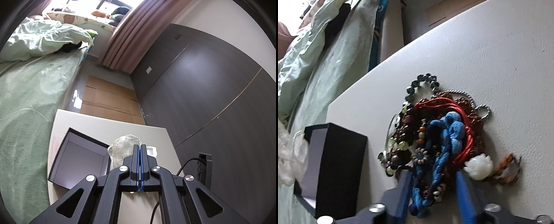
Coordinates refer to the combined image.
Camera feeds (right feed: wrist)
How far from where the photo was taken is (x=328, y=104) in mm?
377

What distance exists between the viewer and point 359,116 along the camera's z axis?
0.255 metres

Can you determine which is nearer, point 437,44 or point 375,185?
point 375,185

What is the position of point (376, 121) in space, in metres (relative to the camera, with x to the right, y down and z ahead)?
(-0.051, 0.012, 0.224)

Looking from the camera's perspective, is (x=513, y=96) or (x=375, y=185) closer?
(x=513, y=96)

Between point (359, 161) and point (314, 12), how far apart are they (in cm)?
184.6

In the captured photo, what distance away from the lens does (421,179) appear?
4.88 inches

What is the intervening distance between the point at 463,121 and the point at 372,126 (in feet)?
0.451

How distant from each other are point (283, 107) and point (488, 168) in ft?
2.800

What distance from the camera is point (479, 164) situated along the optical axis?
104 mm

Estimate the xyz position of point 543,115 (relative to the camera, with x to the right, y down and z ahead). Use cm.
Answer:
(9.5, 0.0, 10.6)

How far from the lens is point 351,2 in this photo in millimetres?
698

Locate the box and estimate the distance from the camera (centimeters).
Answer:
[338,162], 18.4 centimeters

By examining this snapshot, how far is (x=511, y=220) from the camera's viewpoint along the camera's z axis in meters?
0.056

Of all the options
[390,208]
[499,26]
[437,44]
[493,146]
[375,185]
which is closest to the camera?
[390,208]

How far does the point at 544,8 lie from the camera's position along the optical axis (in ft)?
0.428

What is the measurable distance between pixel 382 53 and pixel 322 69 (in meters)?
0.242

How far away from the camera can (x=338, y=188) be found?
0.177 meters
